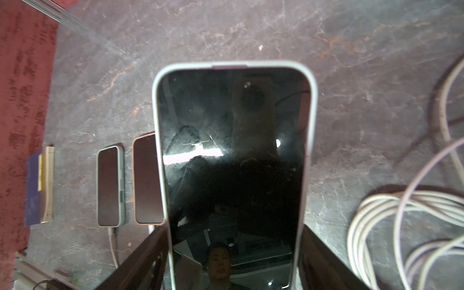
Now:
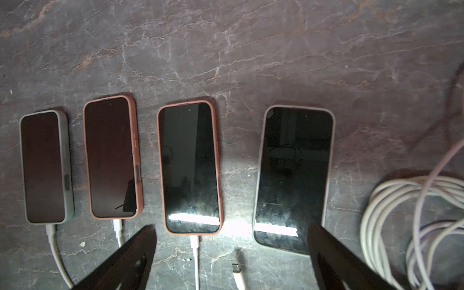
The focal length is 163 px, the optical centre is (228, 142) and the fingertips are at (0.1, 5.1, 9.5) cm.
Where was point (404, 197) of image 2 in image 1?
[388, 212]
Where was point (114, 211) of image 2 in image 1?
[150, 219]
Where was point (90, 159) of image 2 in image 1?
[135, 179]
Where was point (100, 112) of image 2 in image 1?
[142, 145]
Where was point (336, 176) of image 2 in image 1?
[322, 191]
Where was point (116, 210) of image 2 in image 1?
[151, 218]
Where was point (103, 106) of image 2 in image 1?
[144, 141]
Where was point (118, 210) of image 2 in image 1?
[152, 218]
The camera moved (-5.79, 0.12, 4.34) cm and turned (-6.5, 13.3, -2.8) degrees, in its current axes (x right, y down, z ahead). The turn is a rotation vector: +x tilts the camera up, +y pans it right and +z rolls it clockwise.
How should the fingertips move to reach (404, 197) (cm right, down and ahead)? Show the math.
Match in image 1: (388, 212)
Lens distortion: small
Corrected for the turn = (388, 212) rotated by (6.5, -13.3, 2.8) degrees = (320, 187)
Shift in x = 320 - 404 = -84 px
Pixels from centre = 320 - 228 = 92 px
Depth = (focal length * move right - pixels from centre * move ahead) / shift = (163 * (-5.79) - 92 * 4.34) / (-84) = (-943.77 - 399.28) / (-84) = -1343.05 / (-84) = 16.0 cm
Right of the camera ~ 17.3 cm
Down from the camera ~ 5.0 cm
Offset = (right, down, depth) - fingertips = (17.3, 5.0, 16.0) - (0.1, 5.1, 9.5) = (17.2, -0.1, 6.5) cm
Between the fingers? no
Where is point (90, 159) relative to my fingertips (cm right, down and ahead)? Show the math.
Match in image 1: (135, 179)
Lens distortion: small
Corrected for the turn = (135, 179) rotated by (6.5, -13.3, 2.8) degrees = (77, 159)
Shift in x = 77 - 90 = -13 px
Pixels from centre = 77 - 228 = -151 px
Depth = (focal length * move right - pixels from centre * move ahead) / shift = (163 * (-5.79) - (-151) * 4.34) / (-13) = (-943.77 - (-655.34)) / (-13) = -288.43 / (-13) = 22.2 cm
Right of the camera ~ -18.9 cm
Down from the camera ~ 2.1 cm
Offset = (right, down, depth) - fingertips = (-18.9, 2.1, 22.2) - (0.1, 5.1, 9.5) = (-19.0, -3.0, 12.7) cm
Between the fingers? no
